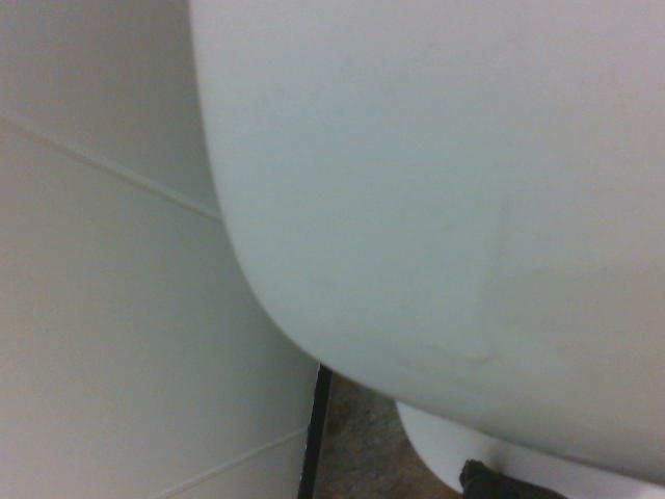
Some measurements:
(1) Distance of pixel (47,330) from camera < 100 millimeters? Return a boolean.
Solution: false
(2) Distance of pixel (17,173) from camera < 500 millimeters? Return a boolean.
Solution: true
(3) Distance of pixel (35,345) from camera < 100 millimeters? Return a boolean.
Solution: false
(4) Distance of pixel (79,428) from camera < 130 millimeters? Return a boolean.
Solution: false
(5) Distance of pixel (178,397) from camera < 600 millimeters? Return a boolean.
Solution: true
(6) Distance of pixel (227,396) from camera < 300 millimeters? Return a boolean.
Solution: false
